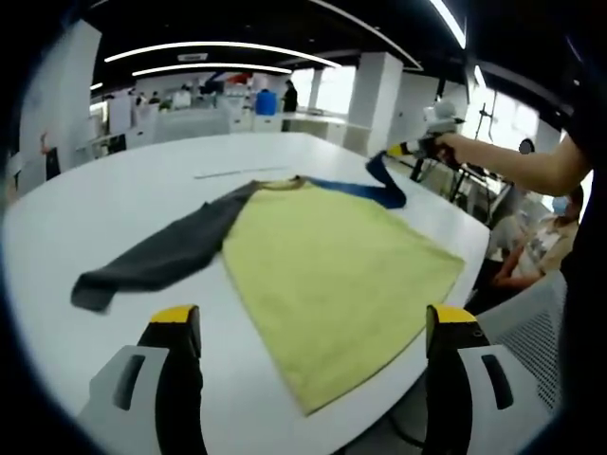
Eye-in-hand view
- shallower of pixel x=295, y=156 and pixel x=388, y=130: pixel x=295, y=156
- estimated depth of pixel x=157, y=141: 77.1 cm
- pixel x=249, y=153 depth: 67.4 cm
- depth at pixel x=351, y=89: 450.2 cm
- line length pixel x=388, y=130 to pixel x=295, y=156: 435.4 cm
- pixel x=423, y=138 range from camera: 35.4 cm
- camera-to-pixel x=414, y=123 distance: 398.8 cm
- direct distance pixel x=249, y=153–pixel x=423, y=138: 56.6 cm
